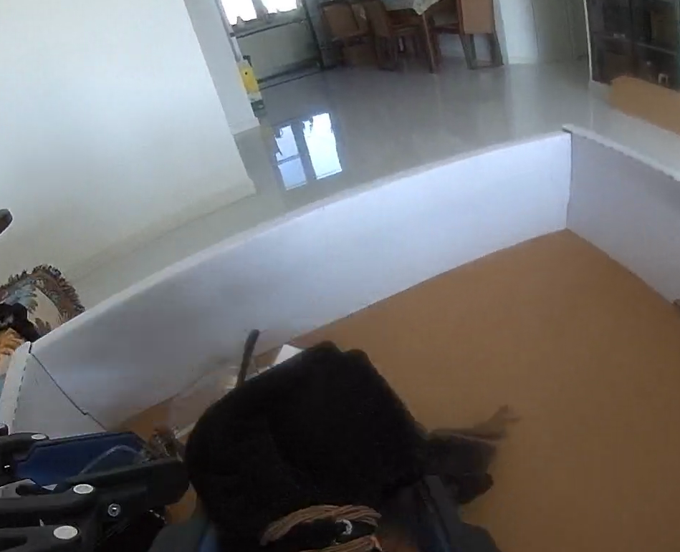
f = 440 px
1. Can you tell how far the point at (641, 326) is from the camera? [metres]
Approximately 0.275 metres.
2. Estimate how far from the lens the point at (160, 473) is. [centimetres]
Approximately 14.1 centimetres.
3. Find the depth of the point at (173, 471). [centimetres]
Approximately 14.6 centimetres.
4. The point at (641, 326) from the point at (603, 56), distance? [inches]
Approximately 131.9 inches.
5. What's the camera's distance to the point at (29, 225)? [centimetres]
Approximately 155.8 centimetres.
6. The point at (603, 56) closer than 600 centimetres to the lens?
Yes.
